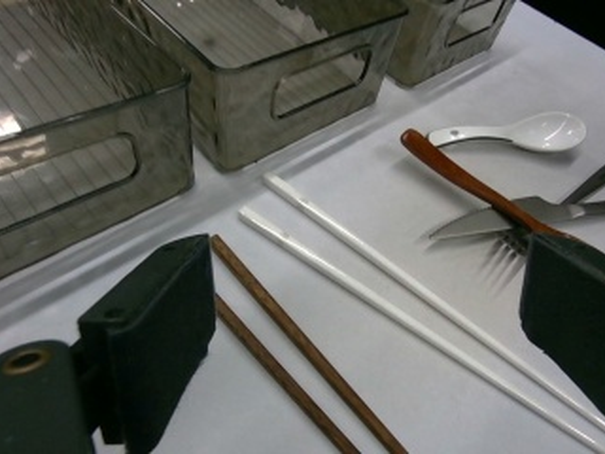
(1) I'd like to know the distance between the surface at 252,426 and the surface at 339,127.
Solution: I'd say 8.3 inches.
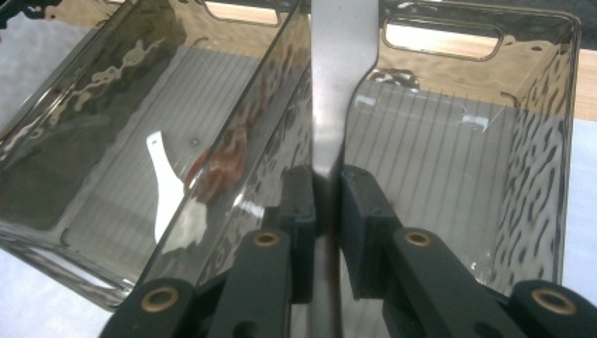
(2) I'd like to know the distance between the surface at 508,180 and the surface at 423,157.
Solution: I'd say 2.4 inches.
